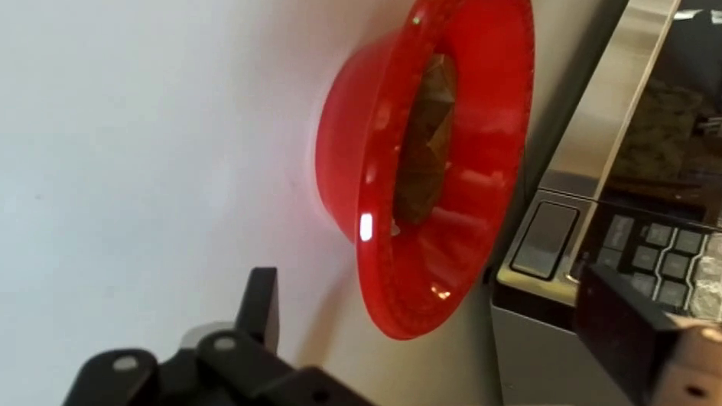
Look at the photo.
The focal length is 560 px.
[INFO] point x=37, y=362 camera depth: 135 millimeters
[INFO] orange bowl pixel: x=479, y=148
